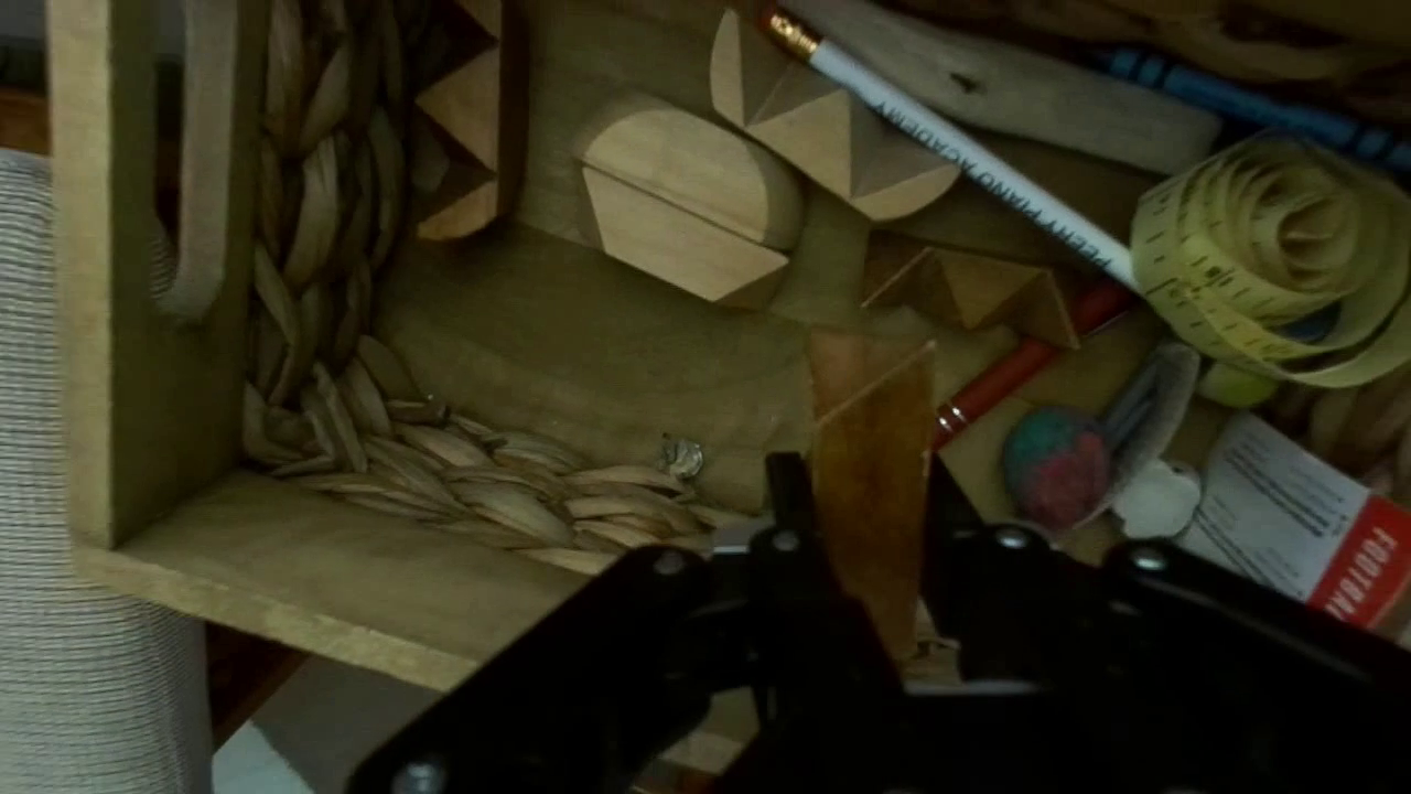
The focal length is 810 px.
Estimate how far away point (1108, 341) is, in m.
0.245
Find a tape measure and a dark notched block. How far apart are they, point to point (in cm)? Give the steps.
Tape measure: pixel (1256, 264), depth ≈ 18.9 cm
Dark notched block: pixel (980, 289), depth ≈ 22.7 cm
Gap in the image plane ≈ 5.1 cm
Depth gap = 22.7 − 18.9 = 3.8 cm
Straight-line distance = √(gap in the image plane² + depth gap²) = √(5.1² + 3.8²) = 6.4 cm
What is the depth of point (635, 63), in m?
0.234
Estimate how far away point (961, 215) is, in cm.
23.7
